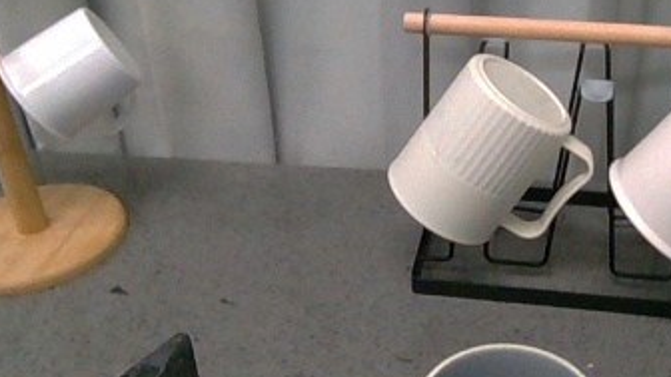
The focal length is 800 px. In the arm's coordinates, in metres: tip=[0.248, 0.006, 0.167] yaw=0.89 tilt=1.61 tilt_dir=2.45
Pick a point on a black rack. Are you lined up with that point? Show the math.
Black rack: pixel (576, 294)
Going straight down, the gripper lands: below the image
Error right in the image: about 0.075 m
Error up in the image: about 0.353 m
Image right, in the arm's axes = (cos(yaw), sin(yaw)) = (cos(0.89), sin(0.89)) = (0.629, 0.777)
Image up, in the arm's axes = (-sin(yaw), cos(yaw)) = (-0.777, 0.629)
Move = error right * image right + error up * image up = 0.075 * (0.629, 0.777) + 0.353 * (-0.777, 0.629) = (-0.227, 0.280) m
Goal = tip + move = (0.248, 0.006) + (-0.227, 0.280) = (0.021, 0.286) m
Length of the move = sqrt((-0.227)^2 + 0.280^2) = 0.360 m
Lined up (within 0.02 m)? 0.360 >= 0.02, so no
